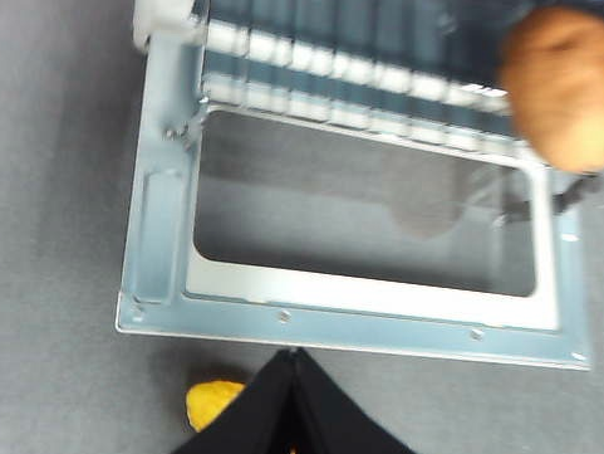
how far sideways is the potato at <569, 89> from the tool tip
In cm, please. 13.6cm right
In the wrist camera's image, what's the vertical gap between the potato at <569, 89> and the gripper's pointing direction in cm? 4.7cm up
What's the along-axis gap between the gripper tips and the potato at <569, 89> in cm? 18.8cm
